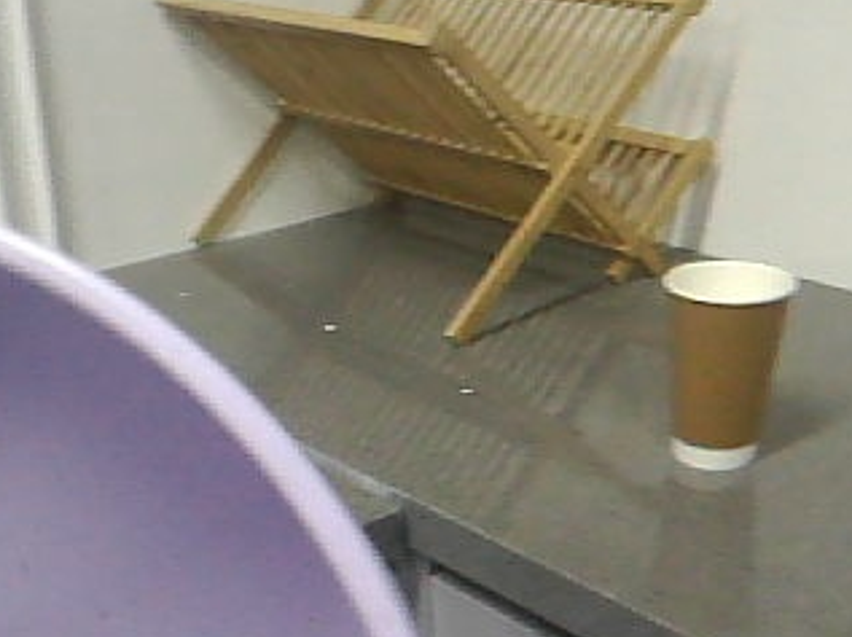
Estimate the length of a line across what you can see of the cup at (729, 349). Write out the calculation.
Actual size ≈ 15.0 cm
Edges: (729, 262), (729, 469)
Apparent size = 469 - 262 = 207 px
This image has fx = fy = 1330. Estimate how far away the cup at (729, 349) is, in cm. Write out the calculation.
Distance = focal length * actual size / apparent size = 1330 * 15.0 / 207 = 96.4 cm
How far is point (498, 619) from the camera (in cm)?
89.8
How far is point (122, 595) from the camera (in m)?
0.156
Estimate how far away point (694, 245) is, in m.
1.439
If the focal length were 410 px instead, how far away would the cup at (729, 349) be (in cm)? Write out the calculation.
Distance = focal length * actual size / apparent size = 410 * 15.0 / 207 = 29.7 cm
